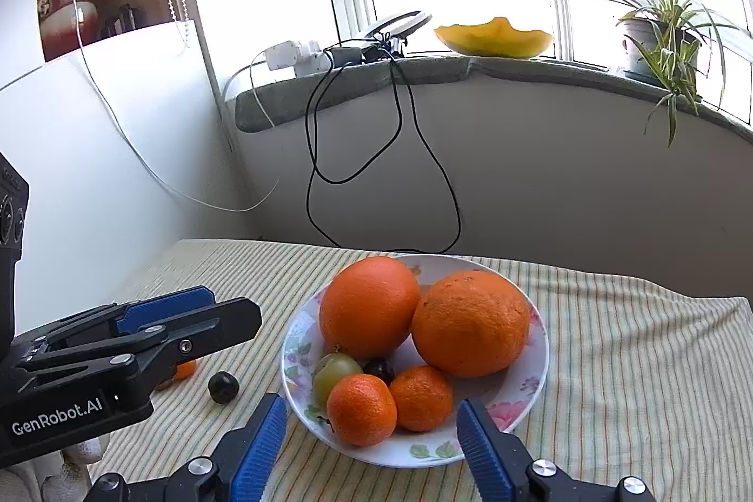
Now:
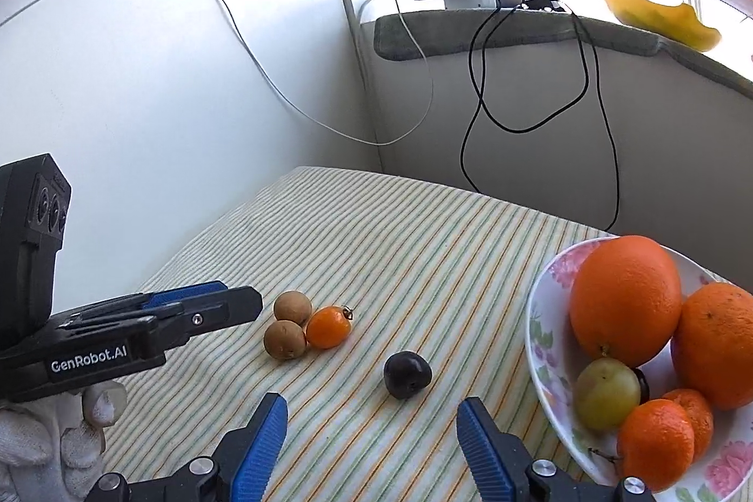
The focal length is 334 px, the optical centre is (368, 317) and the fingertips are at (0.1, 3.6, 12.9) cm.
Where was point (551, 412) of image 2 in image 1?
[290, 396]
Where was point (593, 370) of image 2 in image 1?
[320, 364]
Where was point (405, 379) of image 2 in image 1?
[218, 390]
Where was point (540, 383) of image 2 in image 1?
[286, 378]
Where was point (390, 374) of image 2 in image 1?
[211, 388]
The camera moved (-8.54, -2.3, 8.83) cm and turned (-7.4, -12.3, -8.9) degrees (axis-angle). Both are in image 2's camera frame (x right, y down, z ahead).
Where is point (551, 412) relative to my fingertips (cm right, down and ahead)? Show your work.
Match in image 1: (290, 396)
Lens distortion: too large to triangulate
Depth by eye ≈ 12.0 cm
Right of the camera ≈ 7.6 cm
Down from the camera ≈ 3.9 cm
From the fingertips = (right, down, depth) - fingertips = (7.6, 3.9, 12.0) - (0.1, 3.6, 12.9) = (7.5, 0.3, -0.9) cm
Would closing now pinch that exact spot? no
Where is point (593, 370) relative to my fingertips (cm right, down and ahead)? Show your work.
Match in image 1: (320, 364)
Lens distortion: too large to triangulate
Depth by eye ≈ 12.0 cm
Right of the camera ≈ 9.8 cm
Down from the camera ≈ 2.3 cm
From the fingertips = (right, down, depth) - fingertips = (9.8, 2.3, 12.0) - (0.1, 3.6, 12.9) = (9.7, -1.3, -0.9) cm
Would closing now pinch that exact spot? no
